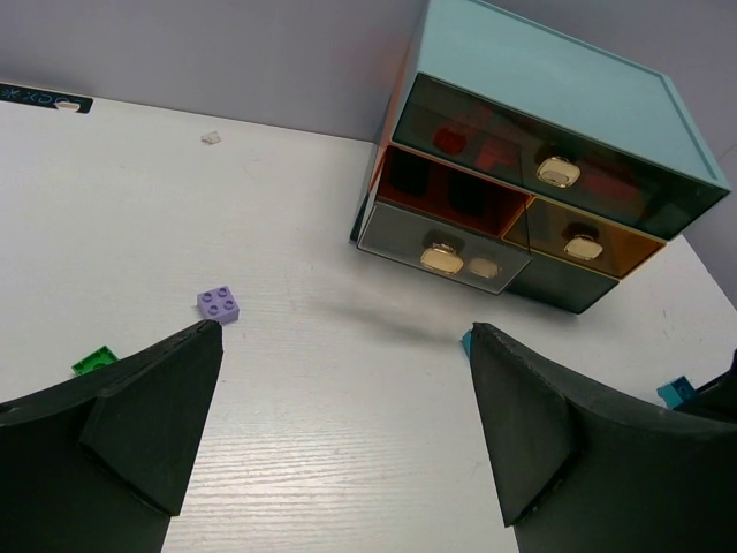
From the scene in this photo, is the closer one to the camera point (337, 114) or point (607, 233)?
point (607, 233)

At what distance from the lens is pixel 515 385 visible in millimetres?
105

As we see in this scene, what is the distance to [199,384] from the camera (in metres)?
0.13

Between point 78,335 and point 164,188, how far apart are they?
0.21m

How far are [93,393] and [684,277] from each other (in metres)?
0.88

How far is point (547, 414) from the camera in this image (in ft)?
0.29

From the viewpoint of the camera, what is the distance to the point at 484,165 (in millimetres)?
455

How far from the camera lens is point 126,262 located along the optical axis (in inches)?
18.47

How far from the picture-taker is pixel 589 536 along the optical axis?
0.08m

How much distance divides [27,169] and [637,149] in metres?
0.64

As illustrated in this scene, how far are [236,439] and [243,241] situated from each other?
23.0 cm

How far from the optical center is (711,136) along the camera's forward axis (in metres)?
0.79

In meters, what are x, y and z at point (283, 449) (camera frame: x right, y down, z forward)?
(-0.068, 0.151, 0.403)

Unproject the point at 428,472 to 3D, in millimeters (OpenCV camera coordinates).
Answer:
(66, 182, 427)

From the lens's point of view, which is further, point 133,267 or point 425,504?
point 133,267

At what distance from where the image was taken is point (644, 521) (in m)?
0.06

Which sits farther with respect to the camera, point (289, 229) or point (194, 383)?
point (289, 229)

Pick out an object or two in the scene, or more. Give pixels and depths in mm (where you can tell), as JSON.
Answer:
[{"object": "light-teal cabinet", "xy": [541, 69], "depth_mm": 480}, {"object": "small teal brick", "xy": [466, 340]}, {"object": "lavender brick", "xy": [219, 303], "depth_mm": 450}, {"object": "top drawer", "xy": [554, 163], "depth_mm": 428}]
